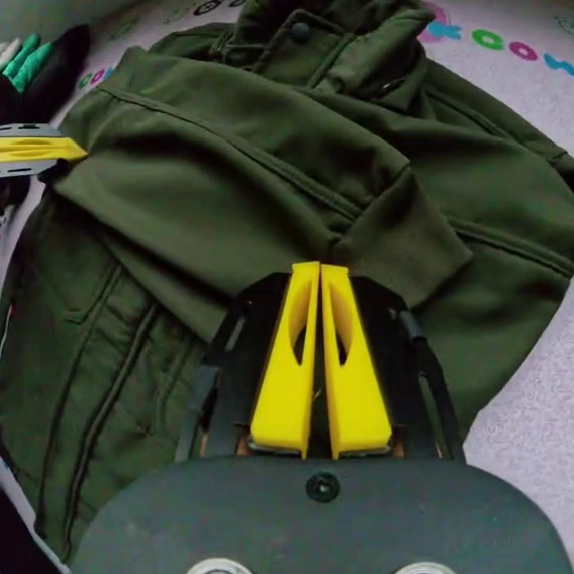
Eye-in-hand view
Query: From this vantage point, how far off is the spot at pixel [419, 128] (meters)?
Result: The depth is 0.126 m.
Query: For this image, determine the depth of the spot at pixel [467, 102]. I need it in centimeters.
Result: About 14.1 cm from the camera.
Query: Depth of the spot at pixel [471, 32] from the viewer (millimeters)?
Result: That's 159 mm.
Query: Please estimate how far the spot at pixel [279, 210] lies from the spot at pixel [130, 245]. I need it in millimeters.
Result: Estimated: 108 mm.
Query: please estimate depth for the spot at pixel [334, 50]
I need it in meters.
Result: Roughly 0.151 m from the viewpoint.
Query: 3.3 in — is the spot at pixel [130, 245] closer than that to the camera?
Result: No.
